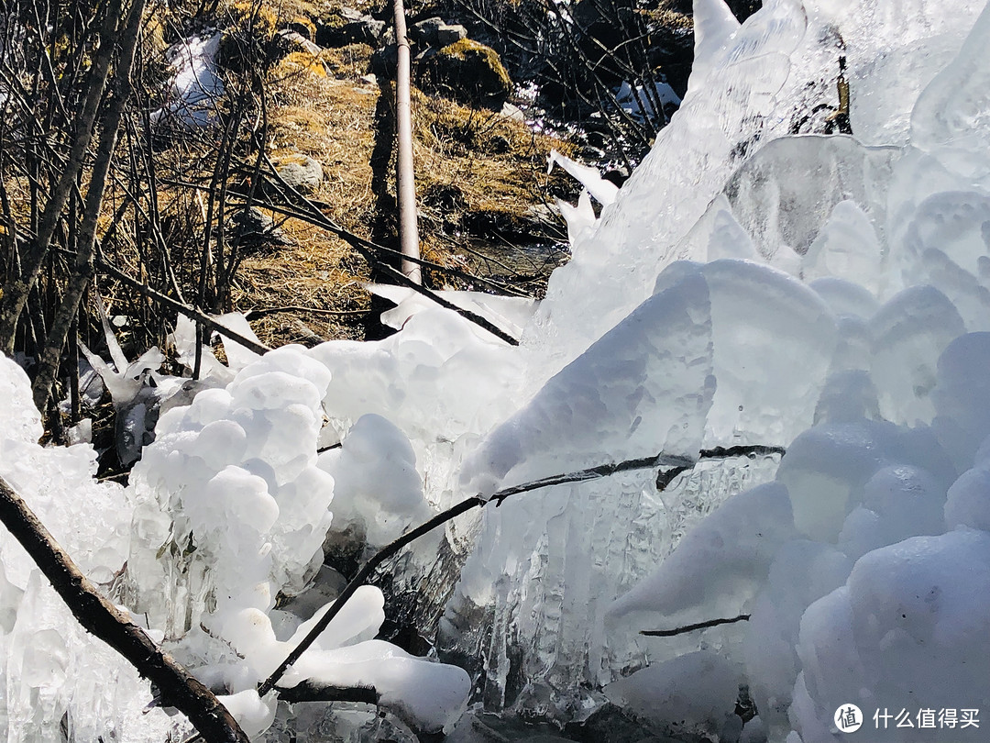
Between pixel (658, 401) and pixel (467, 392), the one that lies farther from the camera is pixel (467, 392).
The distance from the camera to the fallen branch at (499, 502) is 1.61 metres.
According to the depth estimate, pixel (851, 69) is 1.82 metres from the camera.
